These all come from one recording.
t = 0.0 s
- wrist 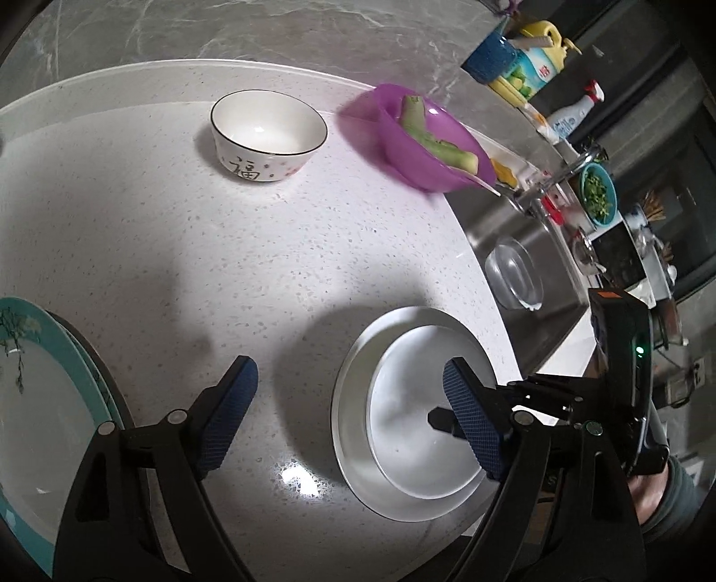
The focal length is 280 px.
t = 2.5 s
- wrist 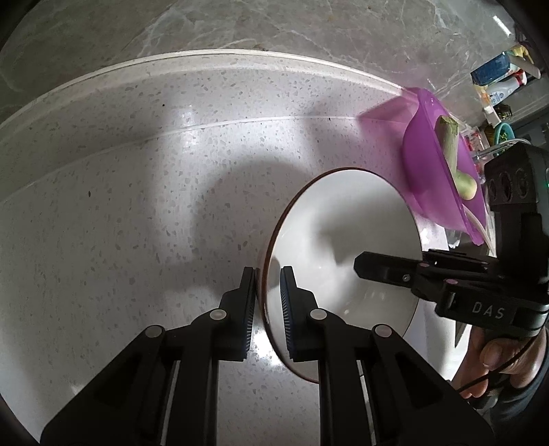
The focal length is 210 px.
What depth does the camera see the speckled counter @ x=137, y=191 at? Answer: about 12.9 cm
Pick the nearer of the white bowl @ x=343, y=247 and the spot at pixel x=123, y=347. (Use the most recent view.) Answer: the spot at pixel x=123, y=347
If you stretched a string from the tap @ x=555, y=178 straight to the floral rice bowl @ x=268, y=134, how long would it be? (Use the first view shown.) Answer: about 69.0 cm
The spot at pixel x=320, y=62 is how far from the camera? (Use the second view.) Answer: about 12.7 cm
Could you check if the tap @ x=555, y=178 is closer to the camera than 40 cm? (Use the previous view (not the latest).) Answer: no
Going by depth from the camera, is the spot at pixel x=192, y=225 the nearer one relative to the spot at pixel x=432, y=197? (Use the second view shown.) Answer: yes
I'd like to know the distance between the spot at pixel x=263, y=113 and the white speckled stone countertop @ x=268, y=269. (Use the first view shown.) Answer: about 18.5 cm
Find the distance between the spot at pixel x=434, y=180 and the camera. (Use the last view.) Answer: about 18.8 cm
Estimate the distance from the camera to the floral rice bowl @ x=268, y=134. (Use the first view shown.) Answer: about 24.6 cm
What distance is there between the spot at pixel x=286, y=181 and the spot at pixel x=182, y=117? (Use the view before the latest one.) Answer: about 14.1 cm
